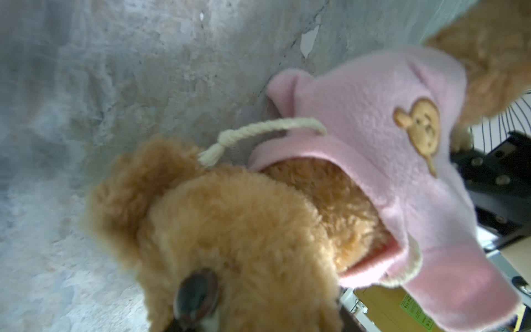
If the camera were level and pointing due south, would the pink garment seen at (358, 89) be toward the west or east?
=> West.
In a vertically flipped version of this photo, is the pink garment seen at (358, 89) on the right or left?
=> Right.
